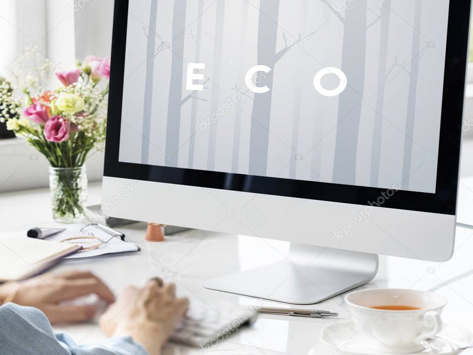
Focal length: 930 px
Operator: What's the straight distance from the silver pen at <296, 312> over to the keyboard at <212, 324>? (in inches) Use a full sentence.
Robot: Measured point to point, the silver pen at <296, 312> and the keyboard at <212, 324> are 4.0 in apart.
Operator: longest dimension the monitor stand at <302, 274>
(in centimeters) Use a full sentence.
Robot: Judging from the image, the monitor stand at <302, 274> is about 22.0 cm long.
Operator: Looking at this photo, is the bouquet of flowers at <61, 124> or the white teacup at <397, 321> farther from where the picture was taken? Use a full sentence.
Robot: As for the bouquet of flowers at <61, 124> and the white teacup at <397, 321>, the farther away is the bouquet of flowers.
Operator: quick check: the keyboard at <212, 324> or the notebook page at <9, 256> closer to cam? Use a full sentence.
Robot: Comparing the keyboard at <212, 324> and the notebook page at <9, 256>, the smaller distance from the camera belongs to the keyboard.
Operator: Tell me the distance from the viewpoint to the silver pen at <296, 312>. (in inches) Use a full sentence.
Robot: Looking through the camera, the silver pen at <296, 312> is about 42.4 in away.
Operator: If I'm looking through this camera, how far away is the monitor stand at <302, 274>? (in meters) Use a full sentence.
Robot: Measured from the camera, the monitor stand at <302, 274> is 1.184 m away.
